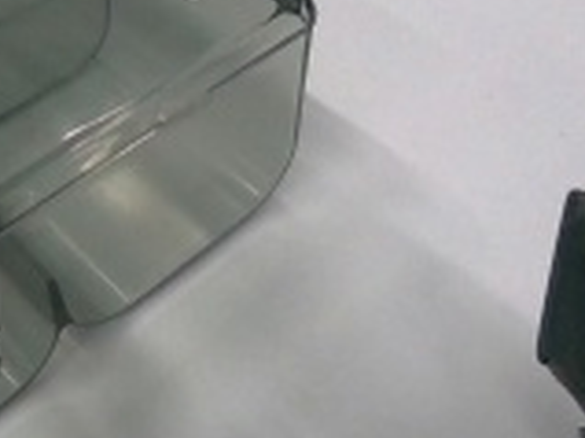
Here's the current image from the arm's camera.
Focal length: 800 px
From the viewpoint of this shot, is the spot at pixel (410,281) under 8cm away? no
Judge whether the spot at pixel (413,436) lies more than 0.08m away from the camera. yes
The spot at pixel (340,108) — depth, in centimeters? 19.5
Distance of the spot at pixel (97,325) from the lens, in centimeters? 15.5
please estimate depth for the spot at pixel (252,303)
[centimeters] 16.0
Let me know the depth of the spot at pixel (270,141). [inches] 6.5
